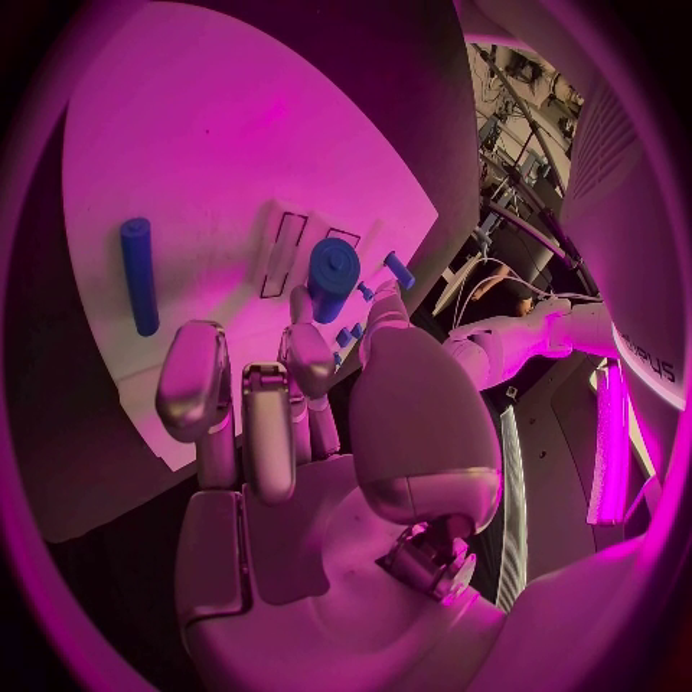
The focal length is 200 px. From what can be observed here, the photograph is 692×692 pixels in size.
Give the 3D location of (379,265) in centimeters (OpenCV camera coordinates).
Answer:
(5.3, -8.6, 25.2)

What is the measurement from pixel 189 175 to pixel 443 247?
50.5 centimetres

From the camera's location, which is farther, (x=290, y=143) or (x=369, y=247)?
(x=369, y=247)

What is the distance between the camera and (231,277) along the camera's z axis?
0.380 ft

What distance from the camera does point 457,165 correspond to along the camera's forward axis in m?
0.204

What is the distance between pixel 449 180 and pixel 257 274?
0.282 m

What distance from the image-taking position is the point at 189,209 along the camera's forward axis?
0.228 ft

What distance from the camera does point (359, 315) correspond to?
12.24 inches

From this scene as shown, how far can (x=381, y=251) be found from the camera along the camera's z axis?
22.9cm

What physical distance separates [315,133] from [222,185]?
0.056 m

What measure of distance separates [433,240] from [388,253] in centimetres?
16.3

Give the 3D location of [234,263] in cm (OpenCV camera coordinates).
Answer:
(-6.9, -4.2, 11.0)

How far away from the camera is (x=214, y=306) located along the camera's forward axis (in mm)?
119

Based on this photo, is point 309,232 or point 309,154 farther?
point 309,232

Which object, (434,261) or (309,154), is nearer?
(309,154)

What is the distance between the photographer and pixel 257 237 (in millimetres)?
110

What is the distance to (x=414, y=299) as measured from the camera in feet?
1.895
